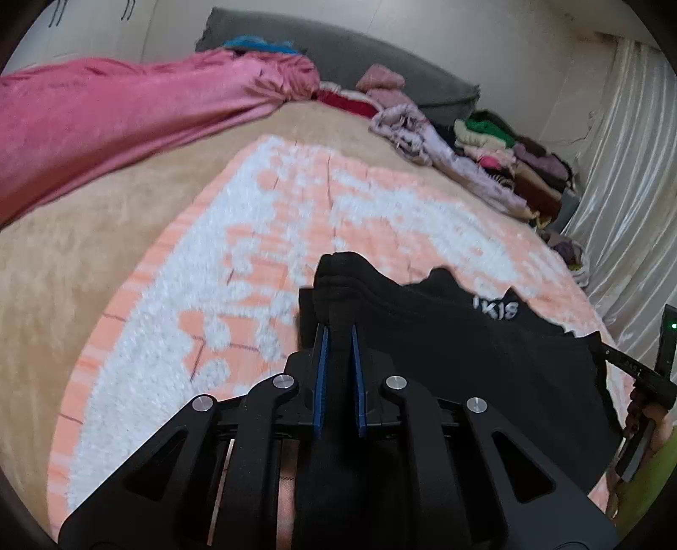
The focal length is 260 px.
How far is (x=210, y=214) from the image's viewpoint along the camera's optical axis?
9.10 inches

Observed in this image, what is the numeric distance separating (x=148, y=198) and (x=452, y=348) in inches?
12.62

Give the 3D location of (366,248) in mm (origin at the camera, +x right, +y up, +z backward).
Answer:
(29, 22, -273)

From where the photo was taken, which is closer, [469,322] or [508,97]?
[469,322]

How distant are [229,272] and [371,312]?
110 millimetres

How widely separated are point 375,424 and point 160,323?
14.4 centimetres

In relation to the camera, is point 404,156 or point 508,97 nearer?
point 404,156

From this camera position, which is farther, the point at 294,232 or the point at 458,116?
the point at 458,116

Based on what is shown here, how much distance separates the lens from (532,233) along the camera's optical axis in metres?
0.750

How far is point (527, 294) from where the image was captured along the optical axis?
342 mm

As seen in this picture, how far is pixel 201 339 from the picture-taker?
14.0 cm

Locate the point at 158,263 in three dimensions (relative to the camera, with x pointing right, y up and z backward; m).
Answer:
(-0.138, 0.005, -0.166)

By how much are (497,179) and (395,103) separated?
80.0cm

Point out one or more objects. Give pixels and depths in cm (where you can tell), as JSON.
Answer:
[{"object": "pale curtain", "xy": [626, 169]}, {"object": "tan-covered bed", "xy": [85, 237]}, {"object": "black garment", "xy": [466, 360], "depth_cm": 15.0}, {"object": "pink quilt", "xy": [127, 110]}]

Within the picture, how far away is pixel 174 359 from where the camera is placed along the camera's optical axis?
0.406 ft

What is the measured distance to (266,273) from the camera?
19.8cm

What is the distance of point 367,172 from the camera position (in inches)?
18.71

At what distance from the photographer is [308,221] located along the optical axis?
0.282 m
